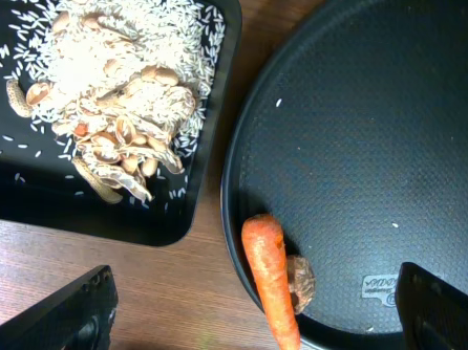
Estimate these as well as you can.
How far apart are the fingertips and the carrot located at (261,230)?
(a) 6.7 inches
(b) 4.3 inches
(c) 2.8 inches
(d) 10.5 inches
a
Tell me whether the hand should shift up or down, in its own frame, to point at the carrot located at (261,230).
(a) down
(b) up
a
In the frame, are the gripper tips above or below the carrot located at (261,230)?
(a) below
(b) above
a
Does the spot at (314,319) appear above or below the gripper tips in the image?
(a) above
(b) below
b
